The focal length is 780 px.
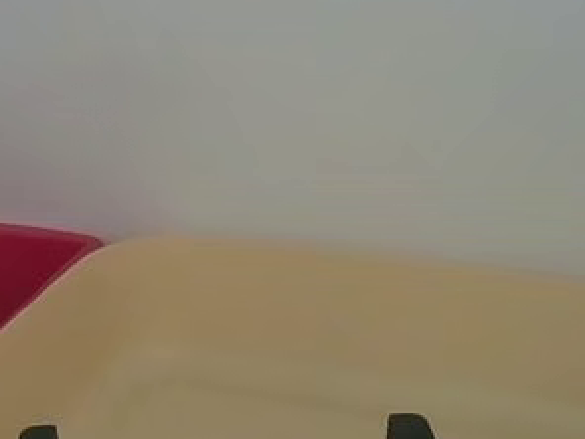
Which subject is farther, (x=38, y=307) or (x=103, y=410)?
(x=103, y=410)

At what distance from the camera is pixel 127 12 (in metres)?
0.410

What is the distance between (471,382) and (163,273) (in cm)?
17.5

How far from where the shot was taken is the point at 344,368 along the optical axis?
43.3 cm

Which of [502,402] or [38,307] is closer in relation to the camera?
[38,307]

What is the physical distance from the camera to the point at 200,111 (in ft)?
1.385

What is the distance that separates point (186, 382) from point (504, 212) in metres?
0.192

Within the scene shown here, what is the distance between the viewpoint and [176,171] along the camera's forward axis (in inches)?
17.19

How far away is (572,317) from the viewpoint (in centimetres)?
40.0

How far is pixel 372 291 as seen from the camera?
420 mm

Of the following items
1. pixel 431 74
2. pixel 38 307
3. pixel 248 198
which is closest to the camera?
pixel 38 307

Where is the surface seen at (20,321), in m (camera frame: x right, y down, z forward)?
(-0.123, 0.046, 0.339)

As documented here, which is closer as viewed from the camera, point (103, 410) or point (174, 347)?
point (103, 410)

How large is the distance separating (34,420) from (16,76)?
199 mm

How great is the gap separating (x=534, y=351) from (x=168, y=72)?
0.239 meters

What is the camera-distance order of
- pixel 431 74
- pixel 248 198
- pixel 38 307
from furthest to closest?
pixel 248 198 → pixel 431 74 → pixel 38 307

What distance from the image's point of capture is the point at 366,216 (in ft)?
1.389

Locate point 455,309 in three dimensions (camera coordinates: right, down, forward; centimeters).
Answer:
(8.3, 4.7, 41.3)

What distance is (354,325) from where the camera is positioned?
1.399 feet

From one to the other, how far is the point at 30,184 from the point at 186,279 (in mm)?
114

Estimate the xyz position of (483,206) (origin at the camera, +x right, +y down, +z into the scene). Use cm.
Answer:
(9.5, -0.6, 40.8)

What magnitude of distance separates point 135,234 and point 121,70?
96 mm

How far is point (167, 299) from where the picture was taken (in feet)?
1.436
